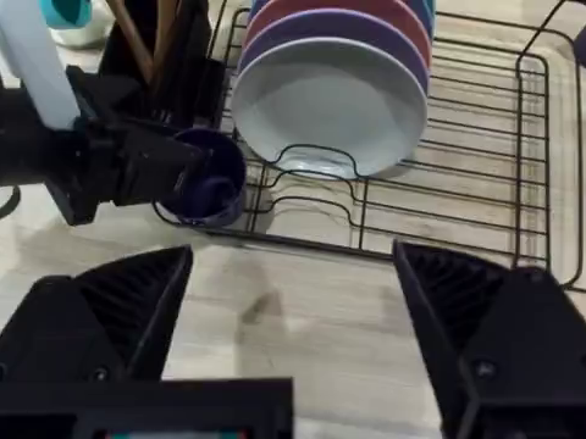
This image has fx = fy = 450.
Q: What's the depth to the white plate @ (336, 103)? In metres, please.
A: 0.404 m
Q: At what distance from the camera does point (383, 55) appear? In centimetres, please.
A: 33.5 cm
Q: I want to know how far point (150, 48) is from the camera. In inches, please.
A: 16.1 in
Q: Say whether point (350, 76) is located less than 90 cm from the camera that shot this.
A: yes
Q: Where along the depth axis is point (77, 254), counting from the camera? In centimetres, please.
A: 44.7 cm
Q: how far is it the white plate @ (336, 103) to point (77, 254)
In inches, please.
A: 11.6 in
